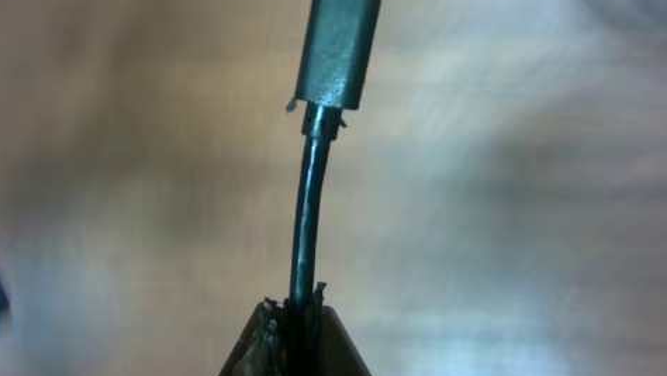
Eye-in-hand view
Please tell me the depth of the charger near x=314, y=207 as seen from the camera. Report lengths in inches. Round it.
4 inches
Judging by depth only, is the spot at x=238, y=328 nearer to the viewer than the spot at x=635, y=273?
no
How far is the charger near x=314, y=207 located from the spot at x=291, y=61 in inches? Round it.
9 inches
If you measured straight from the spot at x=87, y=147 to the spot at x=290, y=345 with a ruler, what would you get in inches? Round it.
14 inches
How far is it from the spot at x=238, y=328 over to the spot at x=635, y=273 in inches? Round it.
10 inches
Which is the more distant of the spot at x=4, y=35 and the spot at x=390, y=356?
the spot at x=4, y=35
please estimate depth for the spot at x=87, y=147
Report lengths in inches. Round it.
15 inches
